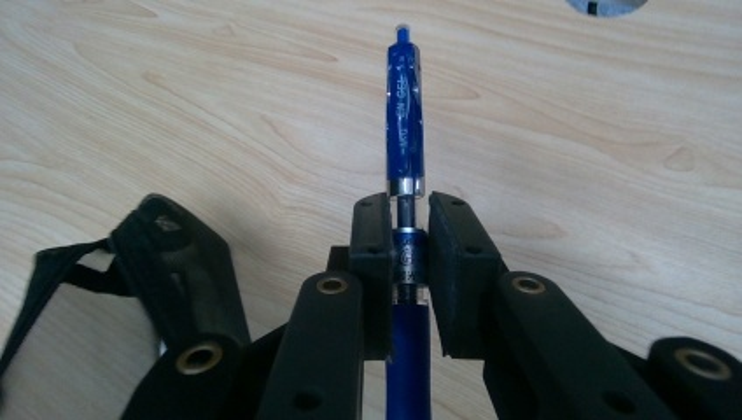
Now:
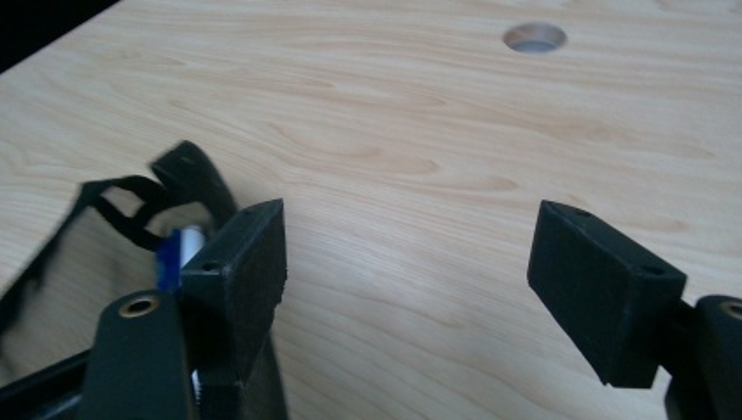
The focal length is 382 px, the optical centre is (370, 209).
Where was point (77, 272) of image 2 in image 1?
[65, 309]
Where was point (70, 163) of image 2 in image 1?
[42, 160]
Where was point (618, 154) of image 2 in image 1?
[701, 193]
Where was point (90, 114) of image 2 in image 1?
[55, 89]
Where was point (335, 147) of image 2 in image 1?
[340, 158]
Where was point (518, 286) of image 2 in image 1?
hidden
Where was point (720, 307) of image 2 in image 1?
on the gripper
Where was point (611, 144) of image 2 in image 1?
[694, 176]
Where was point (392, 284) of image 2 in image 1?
hidden
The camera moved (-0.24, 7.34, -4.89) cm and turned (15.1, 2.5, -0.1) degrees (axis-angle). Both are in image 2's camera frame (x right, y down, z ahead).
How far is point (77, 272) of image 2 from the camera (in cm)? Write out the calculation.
Same point in image 1: (65, 309)
Lens distortion: small
With the camera's turn undone = (65, 309) rotated by (-15.1, -2.5, 0.1) degrees = (-2, 434)
Disparity in y = 434 - 272 = 162 px
Pixels from centre = 434 - 209 = 225 px
Depth = (focal length * move down - pixels from centre * move ahead) / disparity = (382 * 7.34 - 225 * (-4.89)) / 162 = (2803.88 - (-1100.25)) / 162 = 3904.13 / 162 = 24.1 cm
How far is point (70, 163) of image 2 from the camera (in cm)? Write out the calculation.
Same point in image 1: (42, 160)
Lens distortion: small
With the camera's turn undone = (42, 160) rotated by (-15.1, -2.5, 0.1) degrees = (12, 261)
Disparity in y = 261 - 163 = 98 px
Pixels from centre = 261 - 209 = 52 px
Depth = (focal length * move down - pixels from centre * move ahead) / disparity = (382 * 7.34 - 52 * (-4.89)) / 98 = (2803.88 - (-254.28)) / 98 = 3058.16 / 98 = 31.2 cm
